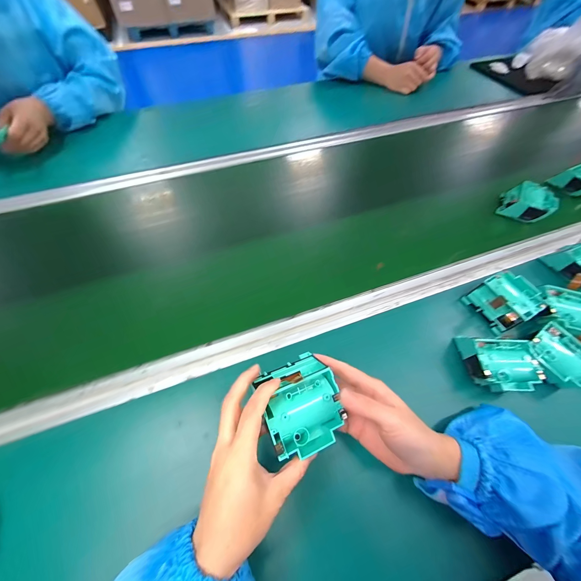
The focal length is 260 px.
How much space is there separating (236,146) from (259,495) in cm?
122.5

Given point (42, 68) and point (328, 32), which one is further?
point (328, 32)

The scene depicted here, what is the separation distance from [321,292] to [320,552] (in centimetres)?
63.3

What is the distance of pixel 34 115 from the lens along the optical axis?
56.1 centimetres

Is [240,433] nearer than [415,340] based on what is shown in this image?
Yes

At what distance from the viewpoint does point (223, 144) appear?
3.600 feet

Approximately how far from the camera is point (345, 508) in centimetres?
34.1

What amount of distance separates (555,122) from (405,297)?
117.7 cm

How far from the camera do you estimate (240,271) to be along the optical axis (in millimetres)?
887

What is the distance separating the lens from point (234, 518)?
0.19 meters

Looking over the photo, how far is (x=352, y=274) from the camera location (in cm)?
80.3

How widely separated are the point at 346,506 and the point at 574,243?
57.2cm

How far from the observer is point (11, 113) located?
0.55 meters

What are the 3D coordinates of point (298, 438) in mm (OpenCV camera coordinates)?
(8, 133, 232)

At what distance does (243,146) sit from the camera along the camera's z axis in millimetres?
1128

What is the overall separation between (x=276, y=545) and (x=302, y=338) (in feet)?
0.80

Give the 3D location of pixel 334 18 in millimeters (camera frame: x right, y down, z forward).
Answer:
(124, -764, 729)

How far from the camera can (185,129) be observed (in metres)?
0.98

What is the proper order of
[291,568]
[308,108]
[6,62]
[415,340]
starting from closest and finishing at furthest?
[291,568] → [415,340] → [6,62] → [308,108]

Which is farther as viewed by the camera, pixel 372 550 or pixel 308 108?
pixel 308 108

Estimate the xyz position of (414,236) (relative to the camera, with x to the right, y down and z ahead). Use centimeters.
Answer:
(31.6, -13.7, 66.3)

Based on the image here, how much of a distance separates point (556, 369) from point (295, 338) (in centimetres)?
33.5

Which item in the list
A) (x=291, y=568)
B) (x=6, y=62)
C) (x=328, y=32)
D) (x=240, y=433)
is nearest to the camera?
(x=240, y=433)
